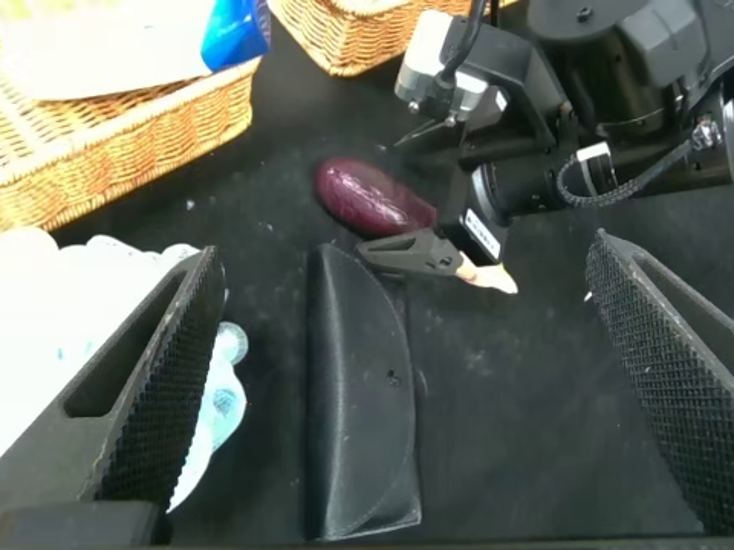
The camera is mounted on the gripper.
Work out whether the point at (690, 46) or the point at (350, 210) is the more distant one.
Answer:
the point at (350, 210)
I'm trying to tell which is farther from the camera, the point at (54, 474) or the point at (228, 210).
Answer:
the point at (228, 210)
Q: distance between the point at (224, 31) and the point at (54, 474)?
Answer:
about 11.6 in
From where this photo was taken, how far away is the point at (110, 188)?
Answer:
about 12.5 in
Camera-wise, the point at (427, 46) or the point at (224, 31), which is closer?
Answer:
the point at (427, 46)
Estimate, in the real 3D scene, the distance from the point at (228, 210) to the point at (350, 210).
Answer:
about 3.4 in
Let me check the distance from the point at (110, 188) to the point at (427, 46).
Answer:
about 8.7 in
